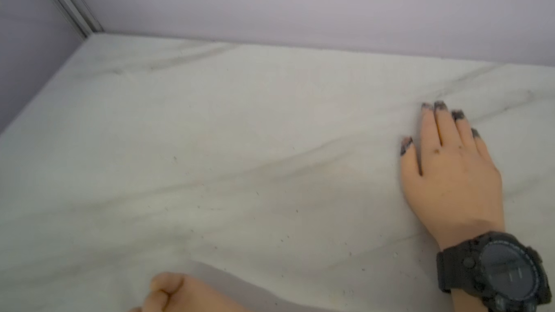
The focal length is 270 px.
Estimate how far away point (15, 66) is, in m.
0.451
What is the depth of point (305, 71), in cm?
40.3
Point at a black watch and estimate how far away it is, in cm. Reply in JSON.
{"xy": [492, 267], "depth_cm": 19.2}
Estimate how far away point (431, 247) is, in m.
0.263
